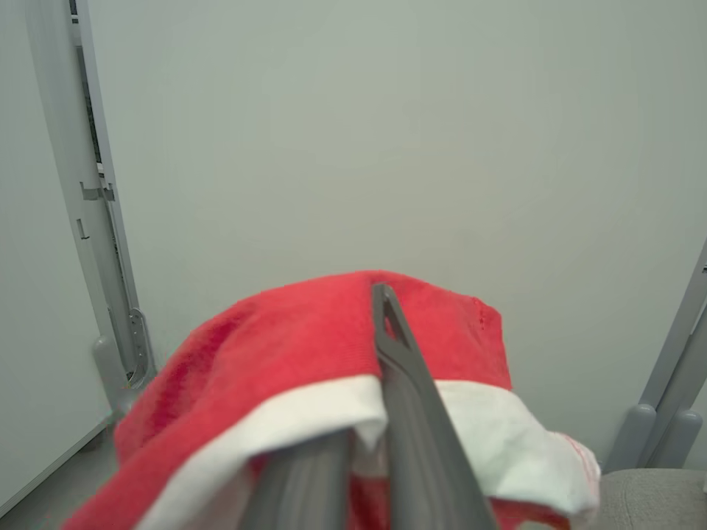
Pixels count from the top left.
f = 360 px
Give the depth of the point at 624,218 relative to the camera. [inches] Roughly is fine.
19 in.
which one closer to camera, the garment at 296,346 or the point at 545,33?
The garment at 296,346.
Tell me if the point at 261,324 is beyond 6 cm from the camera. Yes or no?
Yes.
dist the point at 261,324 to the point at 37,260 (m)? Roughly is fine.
0.62 m.
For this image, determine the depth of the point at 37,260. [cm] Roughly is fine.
53 cm.
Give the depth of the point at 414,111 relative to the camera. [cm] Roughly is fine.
50 cm.
